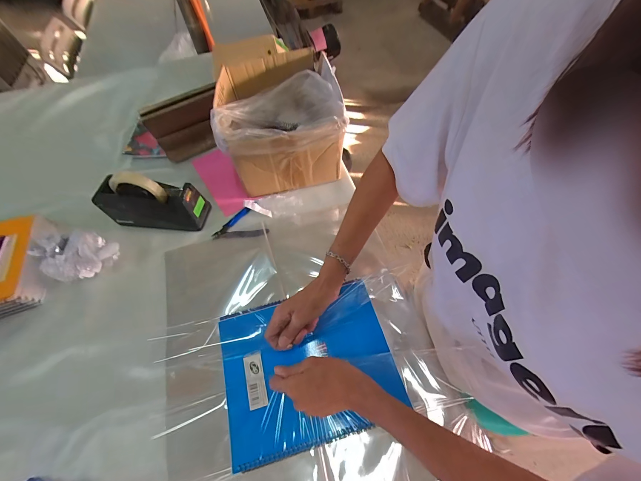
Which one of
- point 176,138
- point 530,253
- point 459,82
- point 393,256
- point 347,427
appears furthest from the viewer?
point 393,256

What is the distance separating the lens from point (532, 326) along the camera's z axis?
8.60 inches

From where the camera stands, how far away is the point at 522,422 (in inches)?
14.08

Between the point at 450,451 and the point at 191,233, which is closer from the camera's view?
the point at 450,451

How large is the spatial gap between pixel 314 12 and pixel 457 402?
267.8cm

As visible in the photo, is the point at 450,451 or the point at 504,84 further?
the point at 450,451

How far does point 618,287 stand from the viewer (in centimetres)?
16.2

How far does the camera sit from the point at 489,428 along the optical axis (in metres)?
0.394

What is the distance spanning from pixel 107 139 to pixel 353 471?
0.903 metres

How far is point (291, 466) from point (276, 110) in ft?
2.319

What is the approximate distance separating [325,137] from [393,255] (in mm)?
978

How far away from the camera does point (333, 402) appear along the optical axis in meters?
0.316

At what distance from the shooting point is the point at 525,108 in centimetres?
18.4

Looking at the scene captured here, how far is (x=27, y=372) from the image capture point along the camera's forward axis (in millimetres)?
453

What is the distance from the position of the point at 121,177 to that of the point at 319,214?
39.9 centimetres

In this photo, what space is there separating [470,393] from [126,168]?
0.856m

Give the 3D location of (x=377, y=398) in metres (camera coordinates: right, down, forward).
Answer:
(0.064, 0.177, 0.305)

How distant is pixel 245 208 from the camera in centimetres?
61.2

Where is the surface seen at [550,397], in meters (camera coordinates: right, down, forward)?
(0.184, 0.125, 0.216)

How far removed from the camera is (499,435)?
38.7 centimetres

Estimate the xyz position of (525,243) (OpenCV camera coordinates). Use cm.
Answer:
(16.1, 0.3, 21.3)

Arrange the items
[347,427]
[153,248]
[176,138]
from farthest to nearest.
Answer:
1. [176,138]
2. [153,248]
3. [347,427]

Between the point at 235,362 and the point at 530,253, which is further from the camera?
the point at 235,362
